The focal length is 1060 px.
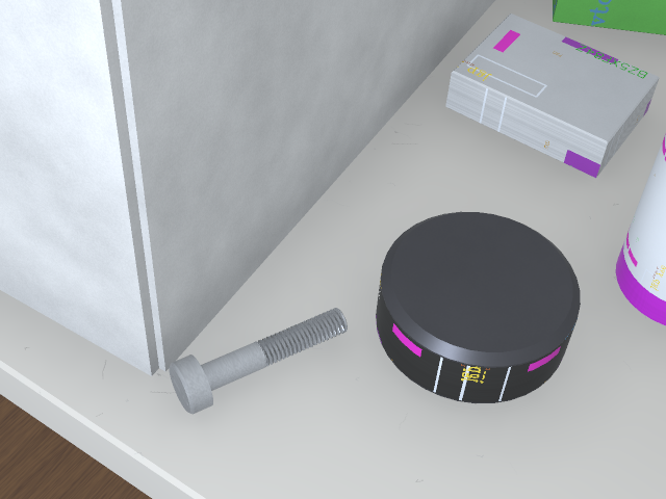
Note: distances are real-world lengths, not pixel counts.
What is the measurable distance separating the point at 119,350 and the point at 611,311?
22.1cm

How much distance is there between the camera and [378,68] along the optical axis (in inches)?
20.34

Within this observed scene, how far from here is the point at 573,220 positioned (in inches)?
20.54

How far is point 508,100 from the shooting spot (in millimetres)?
544

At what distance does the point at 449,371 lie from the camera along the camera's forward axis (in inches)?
16.96

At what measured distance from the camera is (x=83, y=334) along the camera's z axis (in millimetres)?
459

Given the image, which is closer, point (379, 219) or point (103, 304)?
point (103, 304)

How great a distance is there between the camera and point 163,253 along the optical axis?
0.40 m

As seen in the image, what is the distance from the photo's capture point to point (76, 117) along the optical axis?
35.2 centimetres

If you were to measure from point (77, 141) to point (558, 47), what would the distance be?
0.30m

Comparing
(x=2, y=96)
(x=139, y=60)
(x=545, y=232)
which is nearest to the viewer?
(x=139, y=60)

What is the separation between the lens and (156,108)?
13.89 inches

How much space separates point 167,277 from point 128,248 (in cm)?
2.8

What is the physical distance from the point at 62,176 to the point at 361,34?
16.4cm

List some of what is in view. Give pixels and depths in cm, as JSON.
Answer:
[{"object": "can", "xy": [476, 307], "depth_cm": 43.8}, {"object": "box", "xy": [552, 94], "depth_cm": 54.5}, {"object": "bolt", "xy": [249, 359], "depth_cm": 43.8}]

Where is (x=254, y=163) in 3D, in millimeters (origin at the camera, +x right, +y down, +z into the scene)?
(-32, -36, 439)

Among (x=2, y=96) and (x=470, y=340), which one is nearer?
(x=2, y=96)

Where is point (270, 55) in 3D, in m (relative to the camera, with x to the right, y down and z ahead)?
(-0.024, -0.075, 0.409)
